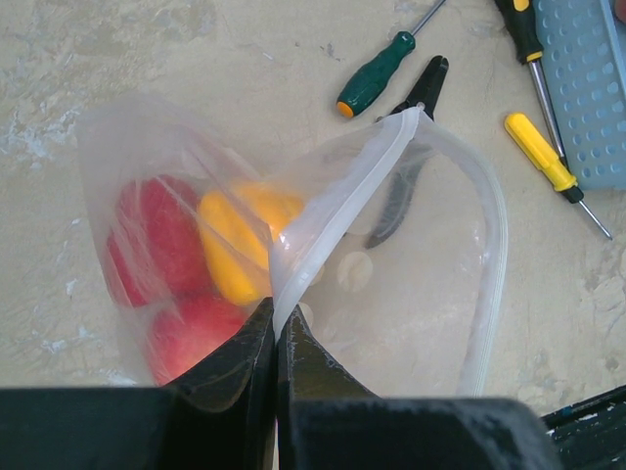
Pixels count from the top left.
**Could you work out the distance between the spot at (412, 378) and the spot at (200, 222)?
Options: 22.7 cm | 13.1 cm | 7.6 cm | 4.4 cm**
22.7 cm

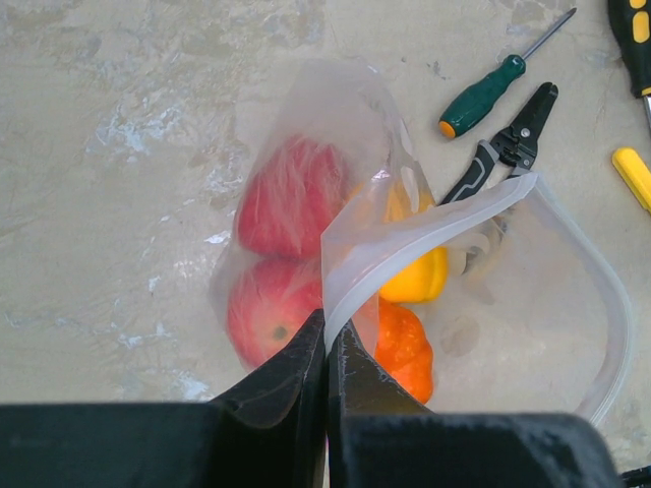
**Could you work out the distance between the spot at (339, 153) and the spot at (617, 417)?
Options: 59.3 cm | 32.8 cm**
32.8 cm

